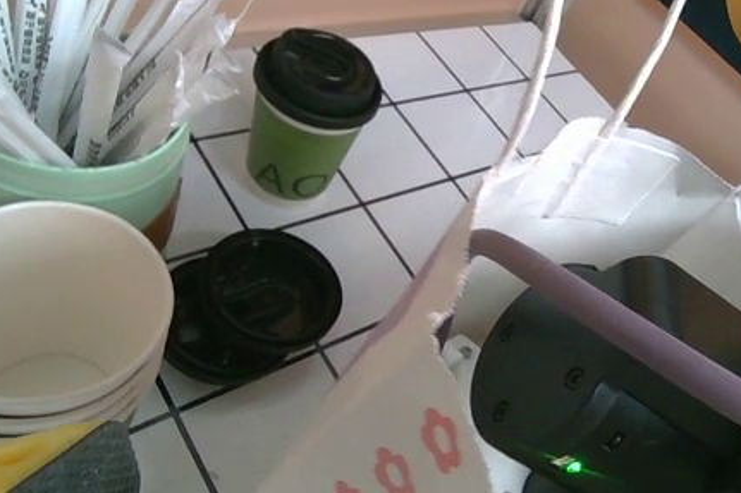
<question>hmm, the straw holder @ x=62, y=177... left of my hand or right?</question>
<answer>Left for the straw holder @ x=62, y=177.</answer>
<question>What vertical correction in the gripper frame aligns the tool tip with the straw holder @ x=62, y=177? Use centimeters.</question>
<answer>You'd move 4.4 cm down.</answer>
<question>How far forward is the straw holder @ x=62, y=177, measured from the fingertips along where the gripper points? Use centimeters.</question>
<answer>Close to 19.4 cm.</answer>
